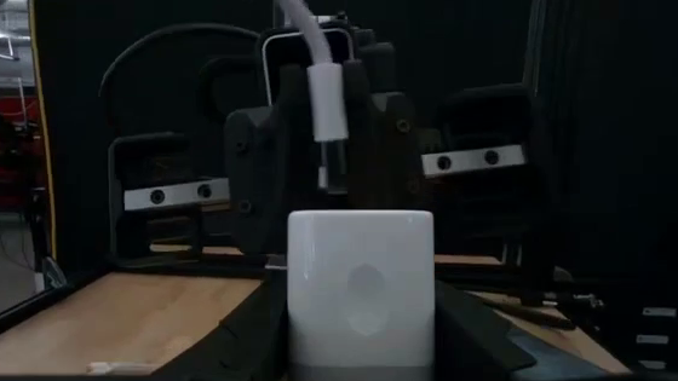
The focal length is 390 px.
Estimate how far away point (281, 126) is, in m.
0.141
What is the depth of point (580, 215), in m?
0.585
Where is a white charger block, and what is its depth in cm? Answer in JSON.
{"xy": [361, 264], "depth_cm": 8.5}
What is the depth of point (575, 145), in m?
0.571
